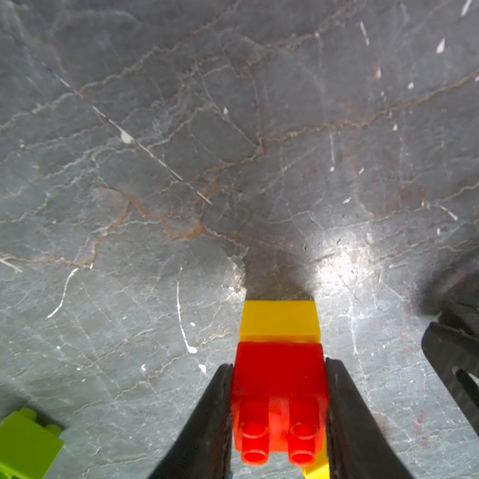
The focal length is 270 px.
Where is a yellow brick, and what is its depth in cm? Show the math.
Location: (276, 321)
Edge pixels: (241, 320), (318, 322)
Apparent size = √((318 − 241)² + (322 − 320)²) = 77 px
Real size ≈ 3.0 cm
Distance = focal length × real size / apparent size = 270 × 3.0 / 77 = 10.5 cm
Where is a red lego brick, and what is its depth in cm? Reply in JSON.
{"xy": [279, 396], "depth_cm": 8.1}
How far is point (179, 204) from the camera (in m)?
0.102
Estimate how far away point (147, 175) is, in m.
0.097
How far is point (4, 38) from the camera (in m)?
0.081
